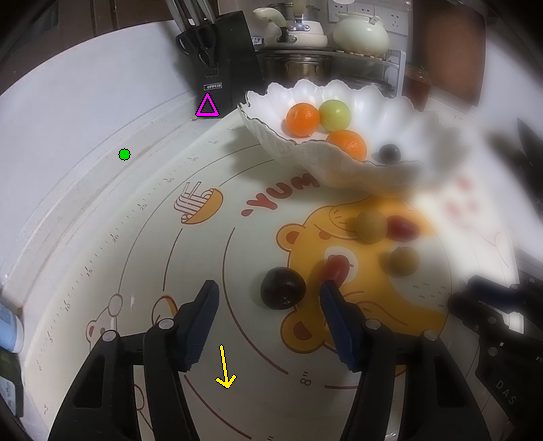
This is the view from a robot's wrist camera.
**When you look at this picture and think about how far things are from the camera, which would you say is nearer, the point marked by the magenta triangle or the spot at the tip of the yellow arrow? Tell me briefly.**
the spot at the tip of the yellow arrow

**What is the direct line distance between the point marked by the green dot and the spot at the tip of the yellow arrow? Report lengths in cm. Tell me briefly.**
That's roughly 35.4 cm.

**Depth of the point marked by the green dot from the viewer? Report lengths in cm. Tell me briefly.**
Roughly 26.9 cm.

